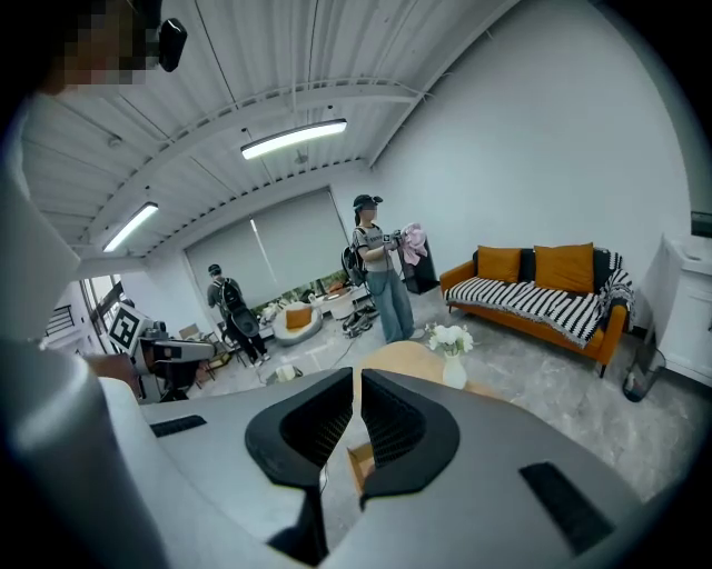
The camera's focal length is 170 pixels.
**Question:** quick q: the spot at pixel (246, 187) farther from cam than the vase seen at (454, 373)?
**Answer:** Yep

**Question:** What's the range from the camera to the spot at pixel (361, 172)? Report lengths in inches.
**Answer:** 123.1 in

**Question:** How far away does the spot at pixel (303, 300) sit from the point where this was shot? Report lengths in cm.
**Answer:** 333.5 cm

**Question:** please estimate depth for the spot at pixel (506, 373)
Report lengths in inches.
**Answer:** 35.6 in

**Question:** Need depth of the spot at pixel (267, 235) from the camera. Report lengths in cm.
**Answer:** 305.8 cm

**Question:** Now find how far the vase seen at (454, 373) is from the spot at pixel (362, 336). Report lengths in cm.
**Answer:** 170.1 cm

